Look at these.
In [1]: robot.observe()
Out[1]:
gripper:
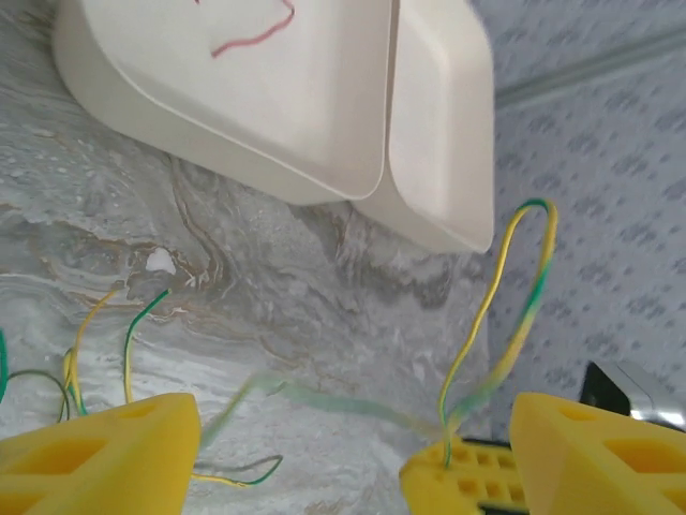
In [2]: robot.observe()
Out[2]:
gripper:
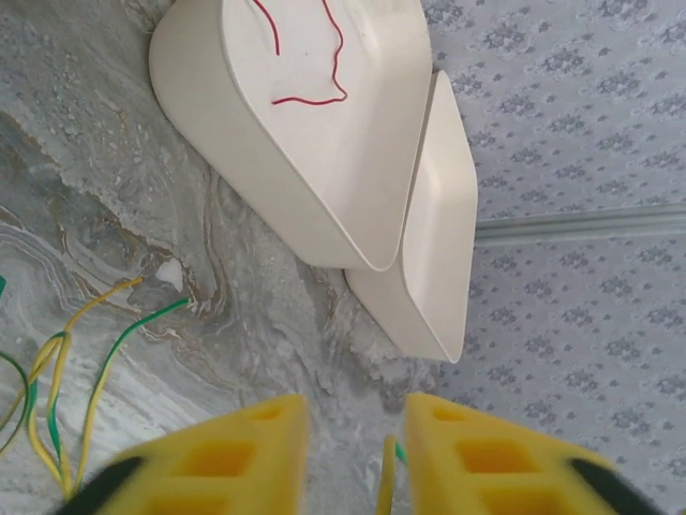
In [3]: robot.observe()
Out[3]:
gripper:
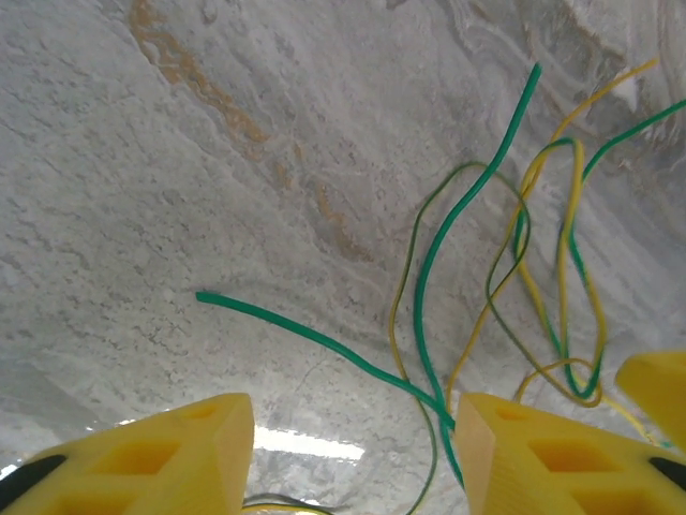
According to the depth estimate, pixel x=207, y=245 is 0.127 metres from the camera.
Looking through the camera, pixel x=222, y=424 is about 0.075 metres away.
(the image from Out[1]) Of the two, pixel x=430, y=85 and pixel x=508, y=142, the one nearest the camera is pixel x=430, y=85.
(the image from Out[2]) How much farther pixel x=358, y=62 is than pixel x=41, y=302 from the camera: 0.316 metres.
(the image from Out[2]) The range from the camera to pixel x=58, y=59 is 0.213 metres.
